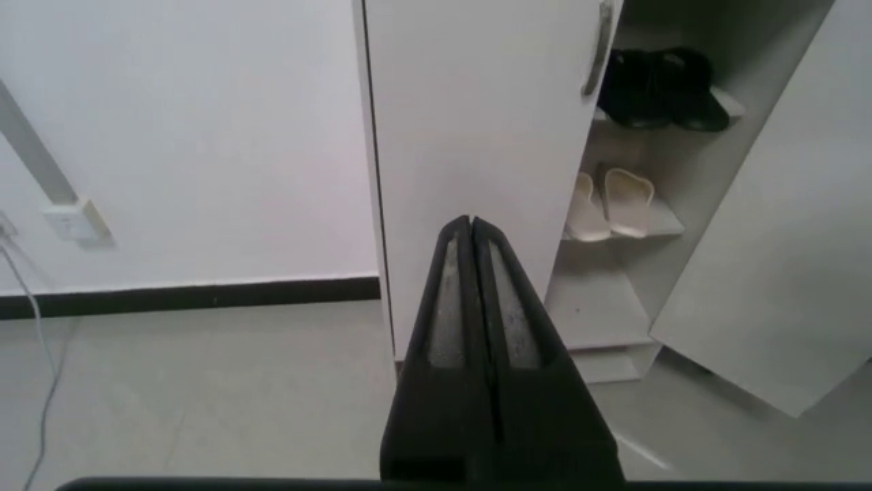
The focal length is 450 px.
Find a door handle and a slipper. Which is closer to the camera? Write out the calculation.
Door handle: pixel (601, 38), depth ≈ 39.0 cm
Slipper: pixel (628, 190), depth ≈ 68.8 cm
Comparison: 39.0 < 68.8
Closer to the camera: door handle
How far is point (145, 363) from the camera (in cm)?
83.4
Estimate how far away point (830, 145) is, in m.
0.459
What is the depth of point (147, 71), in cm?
61.5
